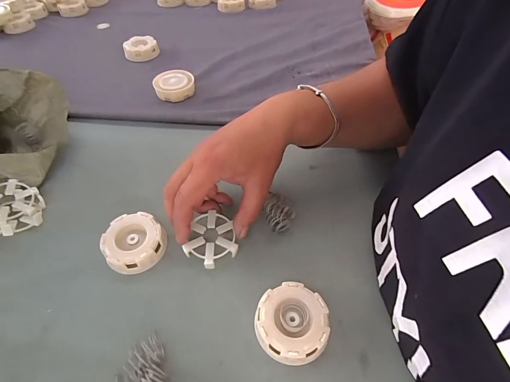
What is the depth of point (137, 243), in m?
0.306
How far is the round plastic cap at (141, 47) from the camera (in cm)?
58.4
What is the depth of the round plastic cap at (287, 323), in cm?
26.4
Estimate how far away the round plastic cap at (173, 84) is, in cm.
50.0
